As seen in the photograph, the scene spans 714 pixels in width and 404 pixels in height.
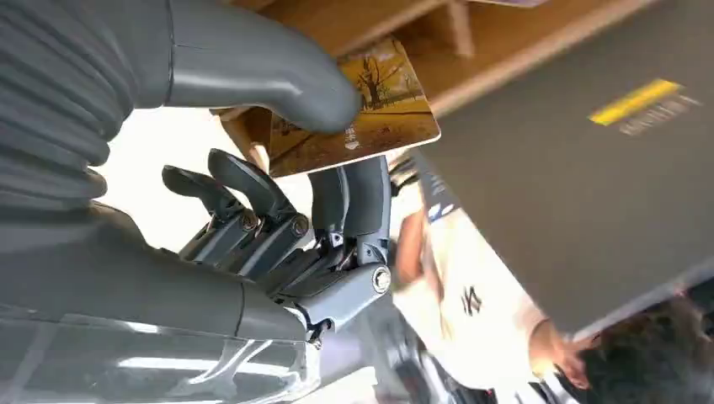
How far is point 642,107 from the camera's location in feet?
1.046

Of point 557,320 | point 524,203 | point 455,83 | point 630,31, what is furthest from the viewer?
point 630,31

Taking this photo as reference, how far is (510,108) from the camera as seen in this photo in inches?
15.13

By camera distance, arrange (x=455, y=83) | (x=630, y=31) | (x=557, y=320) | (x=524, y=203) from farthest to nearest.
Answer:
(x=630, y=31)
(x=524, y=203)
(x=557, y=320)
(x=455, y=83)

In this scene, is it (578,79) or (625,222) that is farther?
(578,79)

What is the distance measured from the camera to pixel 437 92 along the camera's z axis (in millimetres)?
157

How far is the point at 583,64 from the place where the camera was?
1.253ft

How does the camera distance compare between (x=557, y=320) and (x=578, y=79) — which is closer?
(x=557, y=320)

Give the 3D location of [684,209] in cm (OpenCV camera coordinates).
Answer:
(22.9, 0.4, 25.2)

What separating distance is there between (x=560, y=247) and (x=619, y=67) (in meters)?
0.220

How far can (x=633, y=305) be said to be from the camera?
0.752 feet

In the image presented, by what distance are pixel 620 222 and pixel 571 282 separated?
0.061m

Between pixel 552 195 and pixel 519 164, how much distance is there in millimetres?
46

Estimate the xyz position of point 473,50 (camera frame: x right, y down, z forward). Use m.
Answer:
(0.052, -0.069, 0.163)

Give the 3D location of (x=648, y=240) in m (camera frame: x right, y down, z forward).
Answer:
(0.201, 0.025, 0.249)

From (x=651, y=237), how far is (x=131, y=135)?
0.396 metres

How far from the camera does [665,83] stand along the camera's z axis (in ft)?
1.066

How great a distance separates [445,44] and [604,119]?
0.242 metres

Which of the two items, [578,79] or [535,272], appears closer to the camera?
[535,272]

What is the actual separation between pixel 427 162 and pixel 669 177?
197 mm

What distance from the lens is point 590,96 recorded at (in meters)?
0.349

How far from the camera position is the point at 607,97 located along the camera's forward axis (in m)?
0.341

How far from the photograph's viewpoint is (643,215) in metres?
0.261
